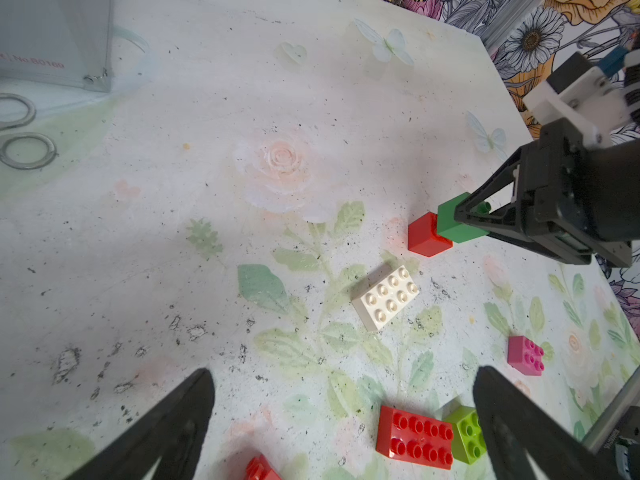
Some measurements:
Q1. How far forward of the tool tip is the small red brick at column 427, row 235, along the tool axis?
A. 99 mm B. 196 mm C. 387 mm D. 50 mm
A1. B

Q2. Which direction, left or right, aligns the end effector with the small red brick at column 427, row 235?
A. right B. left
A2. A

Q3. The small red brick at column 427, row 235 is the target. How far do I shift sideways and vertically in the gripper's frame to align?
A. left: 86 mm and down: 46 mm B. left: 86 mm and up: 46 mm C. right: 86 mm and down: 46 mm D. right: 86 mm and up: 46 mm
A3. C

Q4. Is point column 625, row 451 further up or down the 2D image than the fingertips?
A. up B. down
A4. B

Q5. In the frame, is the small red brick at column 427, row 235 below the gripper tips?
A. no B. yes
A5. A

